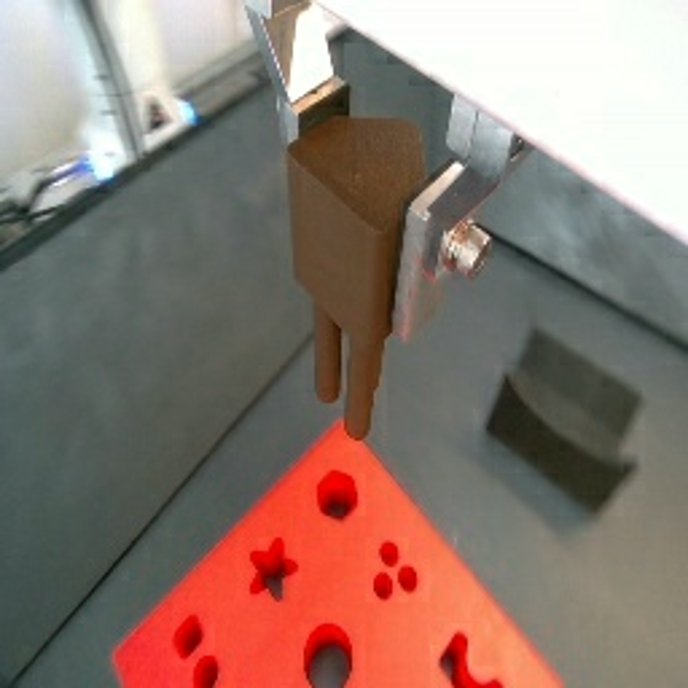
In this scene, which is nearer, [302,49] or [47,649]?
[302,49]

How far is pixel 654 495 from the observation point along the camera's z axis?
1.347 ft

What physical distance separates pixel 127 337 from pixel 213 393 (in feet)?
0.306

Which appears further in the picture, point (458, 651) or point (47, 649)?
point (47, 649)

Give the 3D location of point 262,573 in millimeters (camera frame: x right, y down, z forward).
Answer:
(-63, 146, 359)

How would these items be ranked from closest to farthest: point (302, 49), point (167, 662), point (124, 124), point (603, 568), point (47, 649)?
point (302, 49) < point (167, 662) < point (47, 649) < point (603, 568) < point (124, 124)

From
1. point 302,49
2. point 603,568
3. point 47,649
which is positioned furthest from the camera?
point 603,568

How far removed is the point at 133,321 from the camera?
1.305 feet

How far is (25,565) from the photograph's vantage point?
1.131 feet

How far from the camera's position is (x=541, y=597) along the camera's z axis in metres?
0.367

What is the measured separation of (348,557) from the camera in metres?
0.338

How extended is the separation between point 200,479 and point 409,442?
218mm

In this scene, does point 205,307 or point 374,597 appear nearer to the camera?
point 374,597

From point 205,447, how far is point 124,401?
0.086 meters

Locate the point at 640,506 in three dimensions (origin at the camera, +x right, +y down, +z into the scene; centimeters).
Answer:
(29.7, 11.7, 40.6)

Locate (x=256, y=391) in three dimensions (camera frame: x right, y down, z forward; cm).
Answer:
(-8.8, 3.7, 47.0)

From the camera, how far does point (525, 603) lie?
1.197ft

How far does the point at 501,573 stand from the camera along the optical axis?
14.87 inches

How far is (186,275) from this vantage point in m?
0.429

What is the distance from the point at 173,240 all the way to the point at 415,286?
1.198 feet

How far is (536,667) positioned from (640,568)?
0.157 meters

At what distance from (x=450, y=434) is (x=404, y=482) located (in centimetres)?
6.8

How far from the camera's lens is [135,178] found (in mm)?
407
